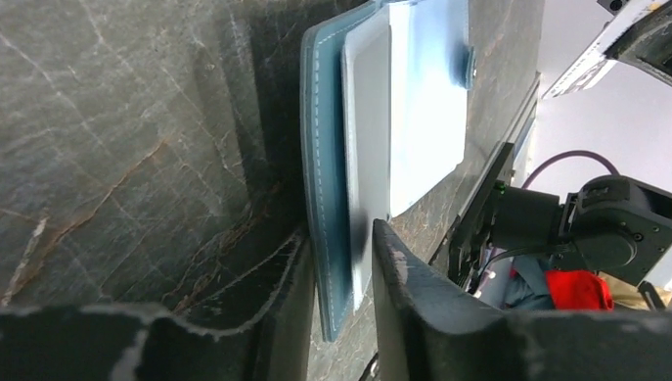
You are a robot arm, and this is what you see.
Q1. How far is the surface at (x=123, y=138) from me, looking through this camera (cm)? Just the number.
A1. 8.7

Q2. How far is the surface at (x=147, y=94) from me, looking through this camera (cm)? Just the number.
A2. 8.9

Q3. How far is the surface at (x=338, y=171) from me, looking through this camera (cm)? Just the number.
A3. 12.2

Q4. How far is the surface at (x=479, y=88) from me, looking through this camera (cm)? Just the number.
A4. 32.4

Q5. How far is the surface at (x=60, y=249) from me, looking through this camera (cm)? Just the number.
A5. 8.1

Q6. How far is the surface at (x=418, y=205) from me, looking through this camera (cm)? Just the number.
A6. 25.2

